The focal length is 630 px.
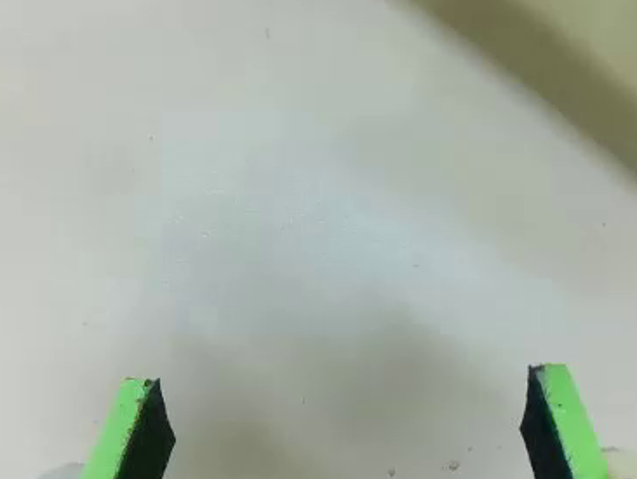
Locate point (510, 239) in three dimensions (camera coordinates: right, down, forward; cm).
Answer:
(8.1, 0.0, 25.7)

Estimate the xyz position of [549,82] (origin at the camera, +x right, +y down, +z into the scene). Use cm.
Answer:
(10.3, -6.9, 26.2)

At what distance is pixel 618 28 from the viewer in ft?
0.879

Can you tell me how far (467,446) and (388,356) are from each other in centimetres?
5.3

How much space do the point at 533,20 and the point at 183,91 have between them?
0.159 m

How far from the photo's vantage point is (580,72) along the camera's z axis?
0.264 metres

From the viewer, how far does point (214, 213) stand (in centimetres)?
24.6

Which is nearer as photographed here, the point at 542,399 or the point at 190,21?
the point at 542,399

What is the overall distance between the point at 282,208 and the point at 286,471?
0.106m

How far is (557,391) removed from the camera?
116 mm

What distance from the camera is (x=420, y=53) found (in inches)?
10.12

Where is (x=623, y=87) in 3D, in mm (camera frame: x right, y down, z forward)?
(144, -70, 266)

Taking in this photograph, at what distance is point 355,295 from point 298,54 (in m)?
0.101

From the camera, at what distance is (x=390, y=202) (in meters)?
0.253

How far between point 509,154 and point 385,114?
0.184 ft

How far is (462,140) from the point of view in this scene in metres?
0.257

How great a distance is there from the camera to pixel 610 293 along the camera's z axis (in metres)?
0.261

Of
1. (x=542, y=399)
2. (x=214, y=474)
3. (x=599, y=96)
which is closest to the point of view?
(x=542, y=399)

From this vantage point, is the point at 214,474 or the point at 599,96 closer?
the point at 214,474

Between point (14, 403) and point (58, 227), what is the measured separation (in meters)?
0.076

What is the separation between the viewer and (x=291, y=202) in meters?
0.249

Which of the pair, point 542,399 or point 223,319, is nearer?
point 542,399

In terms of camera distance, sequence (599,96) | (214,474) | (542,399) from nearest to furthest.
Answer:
(542,399) < (214,474) < (599,96)
